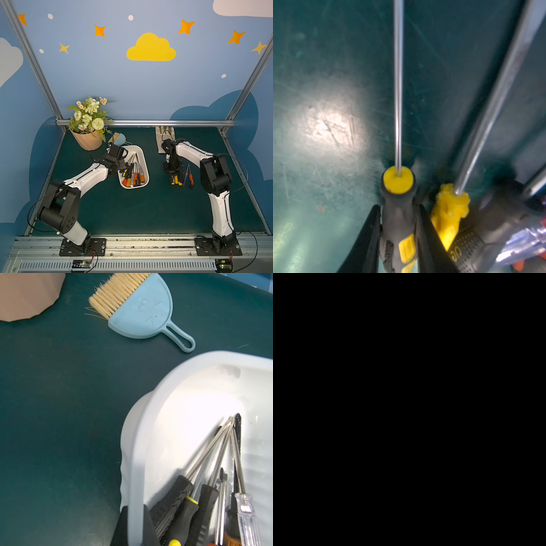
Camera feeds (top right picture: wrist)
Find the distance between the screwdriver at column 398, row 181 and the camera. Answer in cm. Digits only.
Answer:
7.1
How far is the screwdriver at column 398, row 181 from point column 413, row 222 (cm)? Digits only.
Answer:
2.8
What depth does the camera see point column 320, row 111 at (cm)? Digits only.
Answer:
6.0
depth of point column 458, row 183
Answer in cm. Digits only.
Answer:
8.0
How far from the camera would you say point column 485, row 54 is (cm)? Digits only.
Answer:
5.6
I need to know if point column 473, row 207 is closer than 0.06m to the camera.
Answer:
Nope
